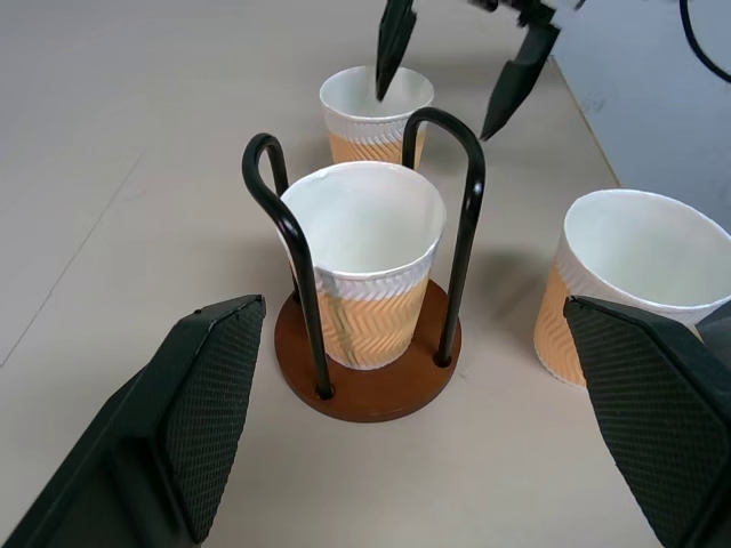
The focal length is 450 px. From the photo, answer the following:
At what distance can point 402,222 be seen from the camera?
8.41 inches

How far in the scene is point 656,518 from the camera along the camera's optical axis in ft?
0.234

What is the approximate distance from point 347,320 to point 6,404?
19.5cm

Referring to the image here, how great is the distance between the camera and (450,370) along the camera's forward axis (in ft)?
0.772

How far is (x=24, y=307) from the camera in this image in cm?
27.6

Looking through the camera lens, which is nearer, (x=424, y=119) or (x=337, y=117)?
(x=424, y=119)

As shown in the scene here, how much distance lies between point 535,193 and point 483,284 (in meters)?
0.104

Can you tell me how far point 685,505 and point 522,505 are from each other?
15.4cm

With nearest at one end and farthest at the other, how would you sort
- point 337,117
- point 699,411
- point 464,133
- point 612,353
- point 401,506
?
1. point 699,411
2. point 612,353
3. point 464,133
4. point 401,506
5. point 337,117

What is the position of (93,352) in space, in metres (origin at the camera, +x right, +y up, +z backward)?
(-0.157, -0.043, -0.256)

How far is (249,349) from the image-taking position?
3.69 inches

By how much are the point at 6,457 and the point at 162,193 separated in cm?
20.0

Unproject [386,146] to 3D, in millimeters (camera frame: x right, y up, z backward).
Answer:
(12, 80, -275)

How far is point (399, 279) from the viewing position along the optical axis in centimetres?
17.5

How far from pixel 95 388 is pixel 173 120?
26.8 centimetres

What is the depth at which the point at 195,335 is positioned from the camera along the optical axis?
0.073 m

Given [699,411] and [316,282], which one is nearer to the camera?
[699,411]

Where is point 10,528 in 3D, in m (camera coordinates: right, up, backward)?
(-0.158, -0.112, -0.198)

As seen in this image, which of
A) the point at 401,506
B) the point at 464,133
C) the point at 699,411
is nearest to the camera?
the point at 699,411

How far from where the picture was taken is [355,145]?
279 mm

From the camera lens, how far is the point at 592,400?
9.2 centimetres

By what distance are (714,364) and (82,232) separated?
36.1 centimetres

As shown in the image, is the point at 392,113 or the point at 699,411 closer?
the point at 699,411
